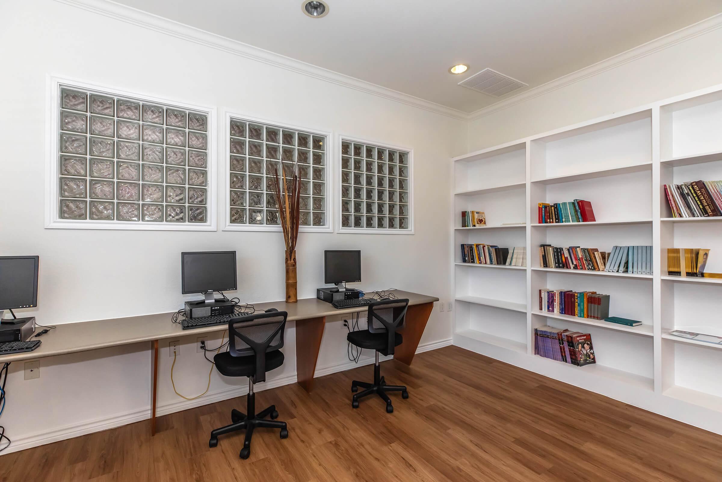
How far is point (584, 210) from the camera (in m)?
3.361
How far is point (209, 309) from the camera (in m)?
2.623
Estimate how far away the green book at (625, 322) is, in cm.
315.6
